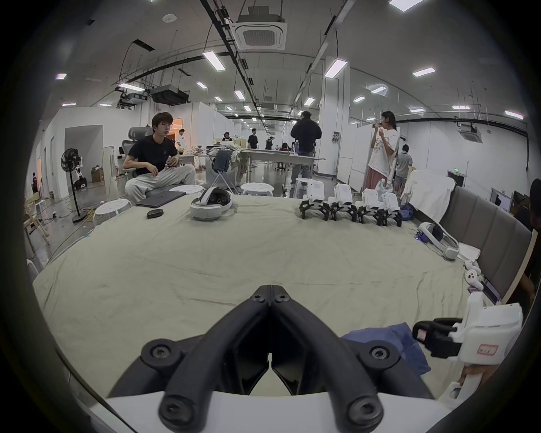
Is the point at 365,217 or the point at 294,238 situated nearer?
the point at 294,238

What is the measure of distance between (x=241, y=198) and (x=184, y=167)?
3.306ft

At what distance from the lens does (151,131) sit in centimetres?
140.5

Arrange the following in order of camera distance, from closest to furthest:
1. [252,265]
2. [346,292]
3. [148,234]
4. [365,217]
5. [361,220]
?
[346,292] → [252,265] → [148,234] → [361,220] → [365,217]

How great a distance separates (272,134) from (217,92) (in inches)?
141.44

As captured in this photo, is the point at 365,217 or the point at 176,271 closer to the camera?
the point at 176,271

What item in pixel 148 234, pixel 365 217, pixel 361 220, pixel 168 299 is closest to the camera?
pixel 168 299

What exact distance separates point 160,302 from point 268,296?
0.33 m

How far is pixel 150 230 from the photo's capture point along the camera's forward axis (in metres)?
0.54

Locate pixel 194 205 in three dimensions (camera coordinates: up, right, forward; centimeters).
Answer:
(5.1, -34.2, 66.5)

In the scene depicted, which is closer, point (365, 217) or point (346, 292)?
point (346, 292)

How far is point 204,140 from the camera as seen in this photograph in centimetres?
621.9

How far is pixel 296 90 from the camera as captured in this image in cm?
603.3

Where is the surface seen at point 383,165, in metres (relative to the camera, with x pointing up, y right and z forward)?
(0.618, 1.366, 1.566)

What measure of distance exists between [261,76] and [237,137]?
324.6 centimetres

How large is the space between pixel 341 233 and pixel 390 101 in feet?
29.21

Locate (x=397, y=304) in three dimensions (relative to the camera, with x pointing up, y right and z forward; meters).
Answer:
(-0.229, 0.331, 0.287)

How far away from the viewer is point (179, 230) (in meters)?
0.57

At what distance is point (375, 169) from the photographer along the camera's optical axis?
1.63 meters

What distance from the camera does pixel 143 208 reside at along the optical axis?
74.8cm

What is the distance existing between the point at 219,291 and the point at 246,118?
8.50 m

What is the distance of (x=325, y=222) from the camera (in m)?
0.75

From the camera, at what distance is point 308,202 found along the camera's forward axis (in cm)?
80.6
